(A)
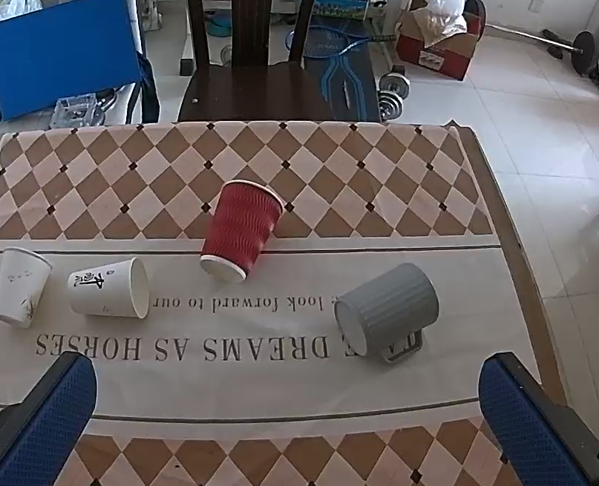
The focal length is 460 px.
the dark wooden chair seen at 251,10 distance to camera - 124 centimetres
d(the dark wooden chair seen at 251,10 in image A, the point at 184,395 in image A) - 114 centimetres
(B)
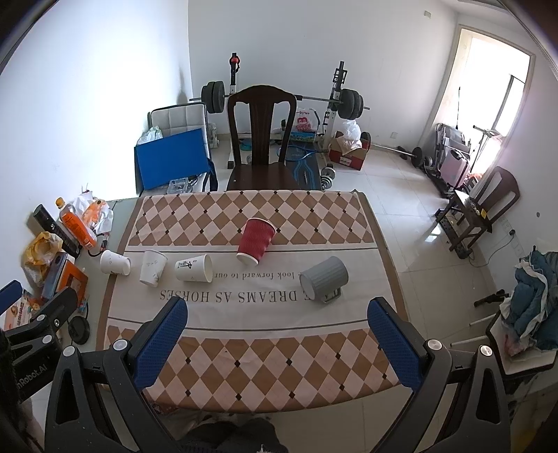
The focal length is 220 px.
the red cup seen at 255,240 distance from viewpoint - 57 centimetres
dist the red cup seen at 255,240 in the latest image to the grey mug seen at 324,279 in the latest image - 20 centimetres
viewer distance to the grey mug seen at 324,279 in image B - 50 centimetres
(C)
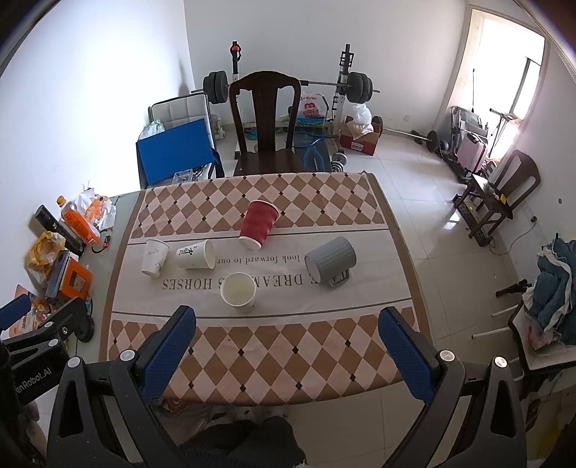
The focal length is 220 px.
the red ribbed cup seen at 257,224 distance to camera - 56 centimetres
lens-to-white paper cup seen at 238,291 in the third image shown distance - 47 centimetres
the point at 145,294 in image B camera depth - 51 centimetres
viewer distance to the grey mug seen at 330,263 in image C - 49 centimetres
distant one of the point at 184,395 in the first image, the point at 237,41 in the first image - the point at 237,41 in the first image
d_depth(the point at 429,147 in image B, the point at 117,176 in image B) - 146 centimetres
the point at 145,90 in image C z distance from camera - 95 centimetres
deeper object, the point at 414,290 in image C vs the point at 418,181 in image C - the point at 418,181 in image C
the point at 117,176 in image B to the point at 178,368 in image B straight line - 100 centimetres
